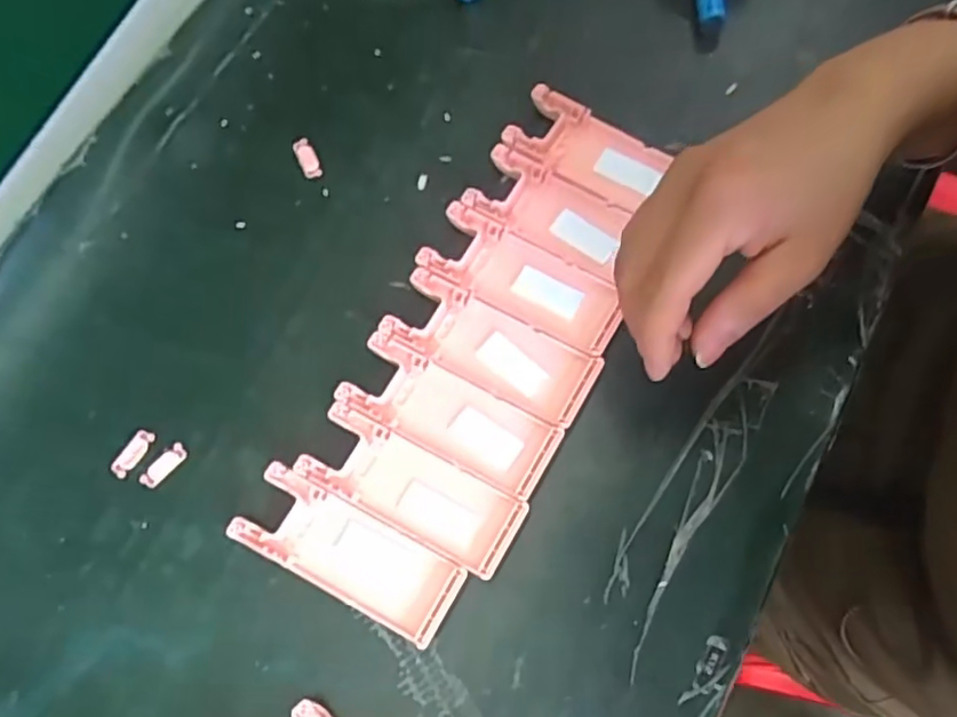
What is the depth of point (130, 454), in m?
0.318
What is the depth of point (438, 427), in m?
0.316
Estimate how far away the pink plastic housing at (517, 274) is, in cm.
33.4
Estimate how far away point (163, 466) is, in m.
0.317
